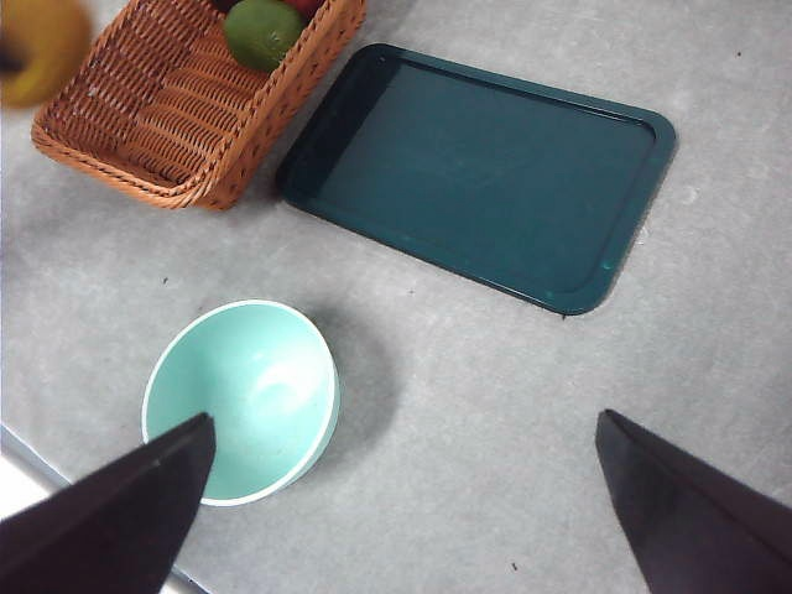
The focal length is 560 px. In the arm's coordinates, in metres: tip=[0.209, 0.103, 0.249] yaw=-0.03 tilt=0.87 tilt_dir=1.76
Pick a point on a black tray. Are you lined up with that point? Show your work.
Black tray: pixel (477, 173)
Where the gripper would land if lowered straight down: (506, 524)
Offset right in the image ≈ -0.001 m
Offset up in the image ≈ 0.238 m
Image right, in the arm's axes = (cos(yaw), sin(yaw)) = (cos(-0.03), sin(-0.03)) = (1.000, -0.030)
Image up, in the arm's axes = (-sin(yaw), cos(yaw)) = (0.030, 1.000)
Move = offset right · image right + offset up · image up = -0.001 · (1.000, -0.030) + 0.238 · (0.030, 1.000) = (0.006, 0.238) m
Target = tip + move = (0.209, 0.103) + (0.006, 0.238) = (0.215, 0.341) m
Distance to move = √(0.006² + 0.238²) = 0.238 m
Lined up (within 0.02 m)? 0.238 ≥ 0.02, so no
